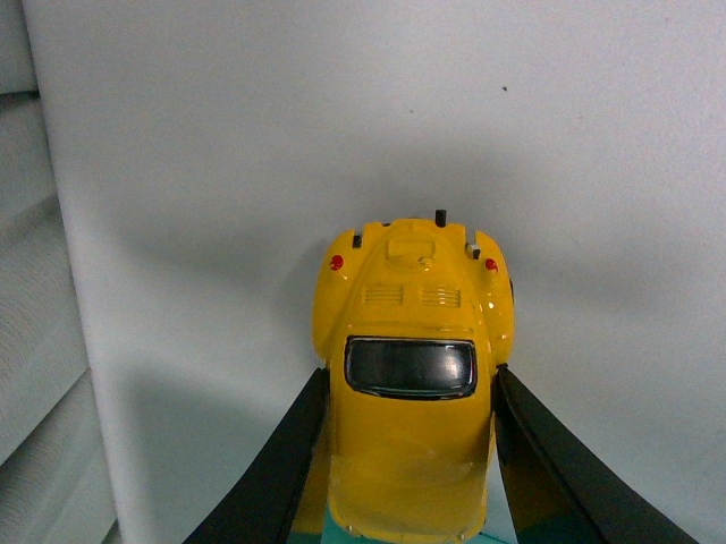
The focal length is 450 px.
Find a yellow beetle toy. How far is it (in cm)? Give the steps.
Pixel: (411, 375)
Edge pixels: (330, 377), (494, 377)
Span in pixels = 494 - 330 = 164 px
Actual span ≈ 3.2 cm
Distance from the camera = focal length * actual span / span in pixels = 450 * 3.2 / 164 = 8.8 cm
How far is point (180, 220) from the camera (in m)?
0.14
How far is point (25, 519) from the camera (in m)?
0.17
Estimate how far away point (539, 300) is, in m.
0.12
